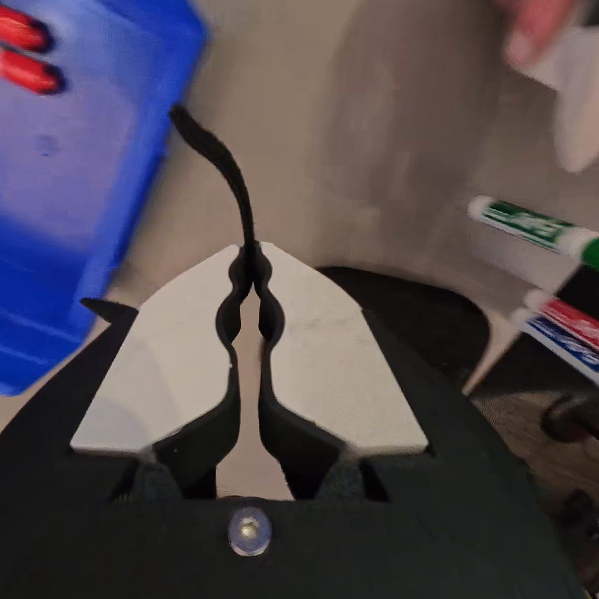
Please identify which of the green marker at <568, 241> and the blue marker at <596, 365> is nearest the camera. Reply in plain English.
From the camera's viewpoint, the closer of the green marker at <568, 241> and the blue marker at <596, 365> is the green marker.

